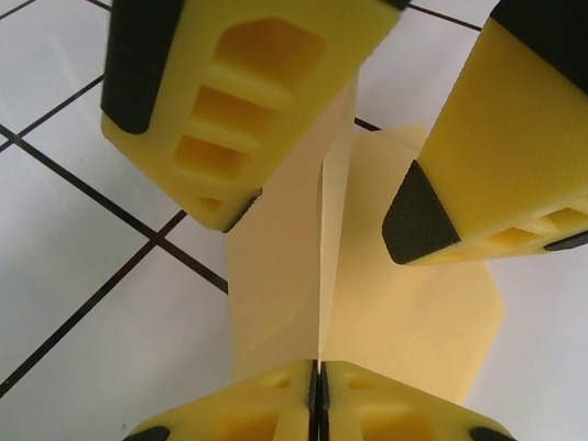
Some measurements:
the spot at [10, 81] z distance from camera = 0.240 metres
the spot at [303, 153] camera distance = 0.194 metres
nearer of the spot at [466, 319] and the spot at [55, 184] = The spot at [466, 319]
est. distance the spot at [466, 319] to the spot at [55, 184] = 0.180 metres
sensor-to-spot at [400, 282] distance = 0.159 metres
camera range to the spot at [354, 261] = 0.165 metres
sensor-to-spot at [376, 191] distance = 0.182 metres
